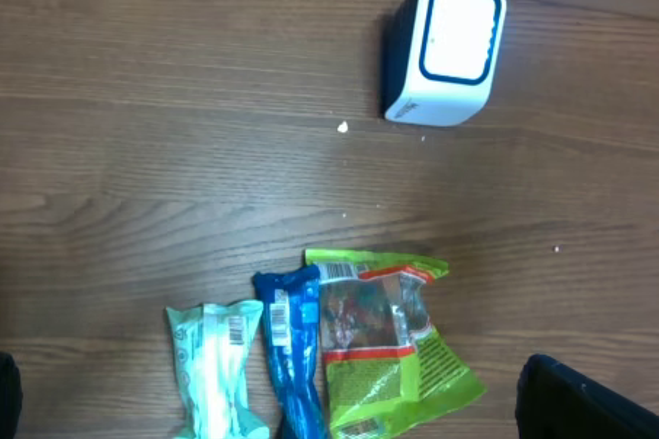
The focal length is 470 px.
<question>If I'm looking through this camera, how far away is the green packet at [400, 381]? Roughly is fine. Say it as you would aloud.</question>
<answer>Forty-two centimetres</answer>
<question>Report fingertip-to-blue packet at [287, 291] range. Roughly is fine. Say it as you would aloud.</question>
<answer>Thirty-three centimetres</answer>
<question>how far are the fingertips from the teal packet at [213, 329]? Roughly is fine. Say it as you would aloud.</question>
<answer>Thirty-one centimetres</answer>
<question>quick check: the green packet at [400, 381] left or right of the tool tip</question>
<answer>Right</answer>
